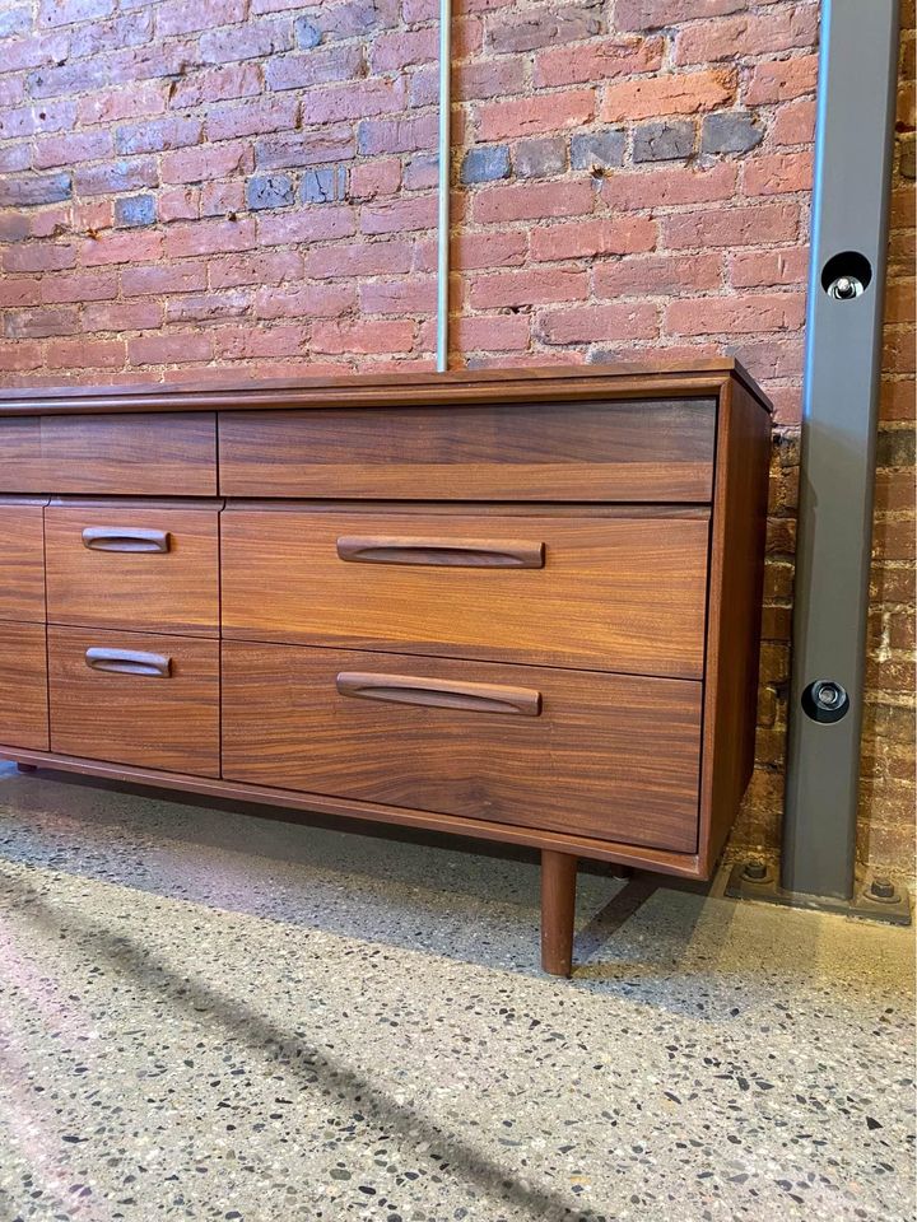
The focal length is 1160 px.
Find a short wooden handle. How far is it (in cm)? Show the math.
Location: (442, 553)
Edge pixels: (338, 547), (541, 555)
Apparent size = √((541 - 338)² + (555 - 547)²) = 203 px
Real size ≈ 25.5 cm
Depth = focal length × real size / apparent size = 1160 × 25.5 / 203 = 145.7 cm
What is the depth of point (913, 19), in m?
1.595
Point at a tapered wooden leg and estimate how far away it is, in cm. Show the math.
Location: (558, 912)
Edge pixels: (557, 975), (558, 853)
Apparent size = √((558 - 557)² + (975 - 853)²) = 122 px
Real size ≈ 15.6 cm
Depth = focal length × real size / apparent size = 1160 × 15.6 / 122 = 148.3 cm
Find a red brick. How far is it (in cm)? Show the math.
Location: (748, 35)
Edge pixels: (674, 49), (818, 21)
Apparent size = √((818 - 674)² + (49 - 21)²) = 147 px
Real size ≈ 21.3 cm
Depth = focal length × real size / apparent size = 1160 × 21.3 / 147 = 168.1 cm
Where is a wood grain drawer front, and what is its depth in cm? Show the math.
Location: (475, 453)
Edge pixels: (223, 453), (712, 449)
Apparent size = √((712 - 223)² + (453 - 449)²) = 489 px
Real size ≈ 59.9 cm
Depth = focal length × real size / apparent size = 1160 × 59.9 / 489 = 142.1 cm
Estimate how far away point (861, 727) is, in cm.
167.6
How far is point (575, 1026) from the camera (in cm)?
137.9
